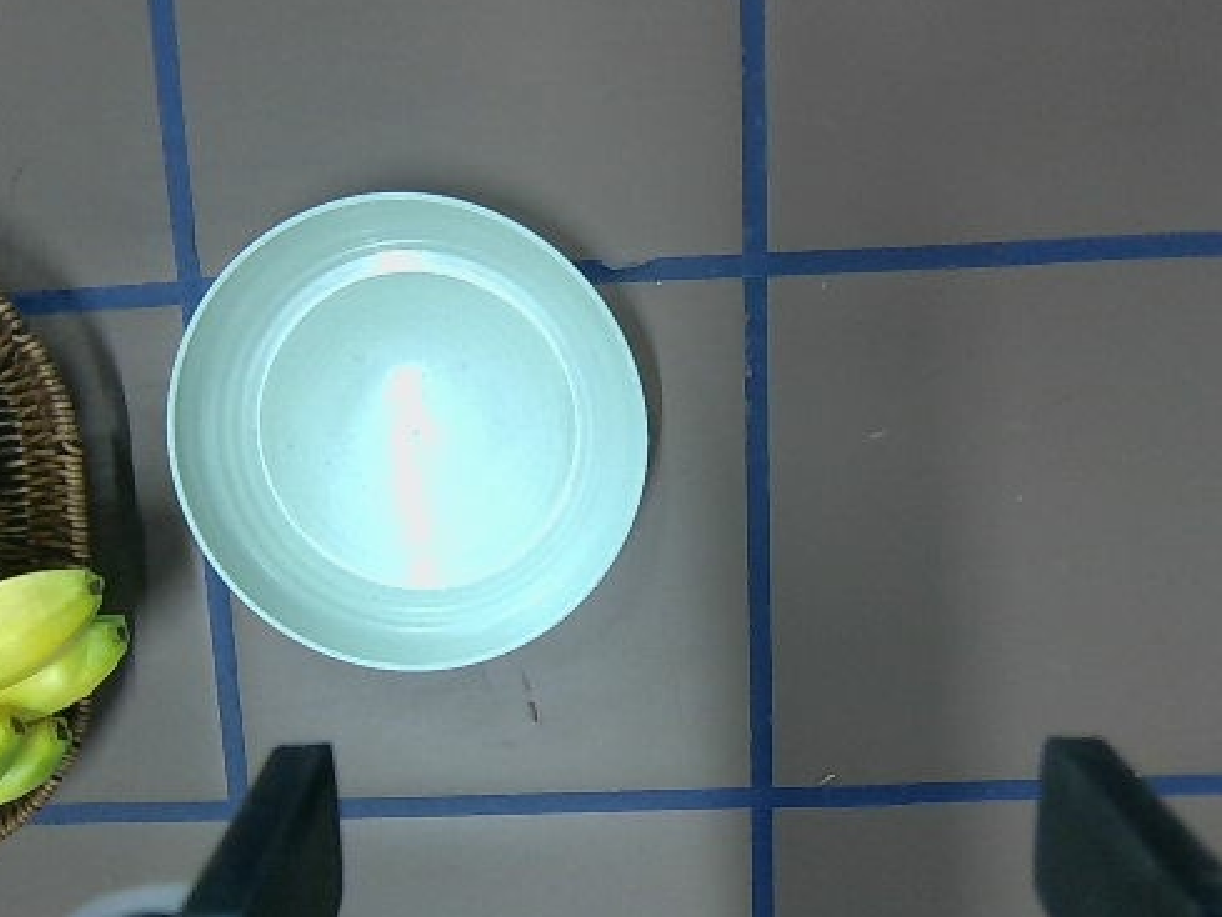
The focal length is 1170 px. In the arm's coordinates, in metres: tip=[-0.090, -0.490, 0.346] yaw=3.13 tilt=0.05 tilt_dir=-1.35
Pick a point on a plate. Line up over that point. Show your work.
Plate: at (408, 423)
Going straight down, the gripper lands at: (658, 445)
Gap right in the image ≈ -0.105 m
Gap up in the image ≈ 0.011 m
Image right, in the arm's axes = (cos(yaw), sin(yaw)) = (cos(3.13), sin(3.13)) = (-1.000, 0.012)
Image up, in the arm's axes = (-sin(yaw), cos(yaw)) = (-0.012, -1.000)
Move = gap right × image right + gap up × image up = -0.105 × (-1.000, 0.012) + 0.011 × (-0.012, -1.000) = (0.105, -0.012) m
Goal = tip + move = (-0.090, -0.490) + (0.105, -0.012) = (0.015, -0.502) m
Distance to move = √(0.105² + (-0.012)²) = 0.106 m
Lined up already (within 0.02 m)? 0.106 ≥ 0.02, so no
